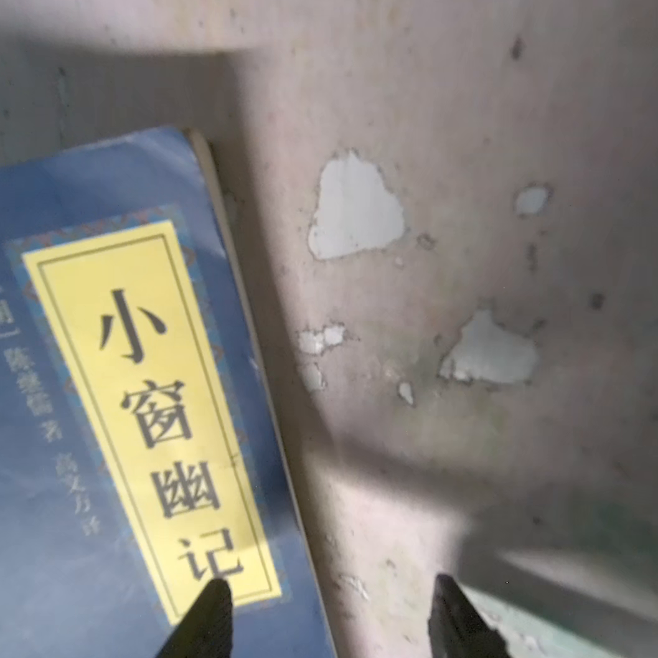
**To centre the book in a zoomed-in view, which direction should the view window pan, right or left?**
Left

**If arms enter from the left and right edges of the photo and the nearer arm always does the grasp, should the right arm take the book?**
No

